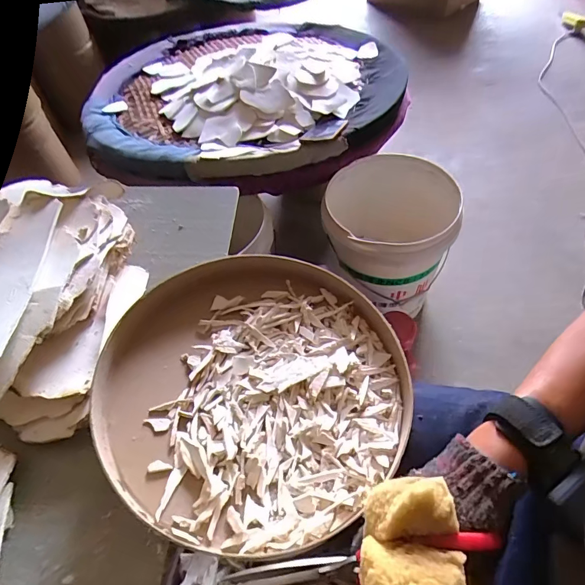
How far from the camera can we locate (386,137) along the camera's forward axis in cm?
93.7

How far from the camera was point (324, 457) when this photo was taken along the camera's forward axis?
38.3cm

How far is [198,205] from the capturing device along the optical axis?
0.587m

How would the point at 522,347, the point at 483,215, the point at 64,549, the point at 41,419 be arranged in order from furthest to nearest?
1. the point at 483,215
2. the point at 522,347
3. the point at 41,419
4. the point at 64,549

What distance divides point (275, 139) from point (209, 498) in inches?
30.33

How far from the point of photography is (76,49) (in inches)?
59.55

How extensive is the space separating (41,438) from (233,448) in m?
0.186

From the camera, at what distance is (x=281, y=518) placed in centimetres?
35.1

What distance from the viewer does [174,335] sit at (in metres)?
0.448

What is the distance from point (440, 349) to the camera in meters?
1.009

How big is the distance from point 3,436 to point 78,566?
0.497ft

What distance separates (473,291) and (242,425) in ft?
2.919

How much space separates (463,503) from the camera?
0.266 metres

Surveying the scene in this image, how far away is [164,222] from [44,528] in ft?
1.251

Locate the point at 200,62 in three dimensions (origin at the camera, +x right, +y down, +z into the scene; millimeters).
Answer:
(-282, -705, 1234)

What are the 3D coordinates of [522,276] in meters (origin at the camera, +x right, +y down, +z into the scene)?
(0.641, -0.045, 1.117)

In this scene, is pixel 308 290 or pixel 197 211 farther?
pixel 197 211

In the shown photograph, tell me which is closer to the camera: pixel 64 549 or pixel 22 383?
pixel 64 549

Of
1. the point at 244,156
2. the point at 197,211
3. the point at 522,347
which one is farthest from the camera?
the point at 522,347

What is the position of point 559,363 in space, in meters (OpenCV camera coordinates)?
(0.199, 0.053, 0.300)

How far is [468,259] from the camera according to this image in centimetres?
111.9

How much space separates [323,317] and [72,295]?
0.272 metres

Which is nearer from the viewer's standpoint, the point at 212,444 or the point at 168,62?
the point at 212,444
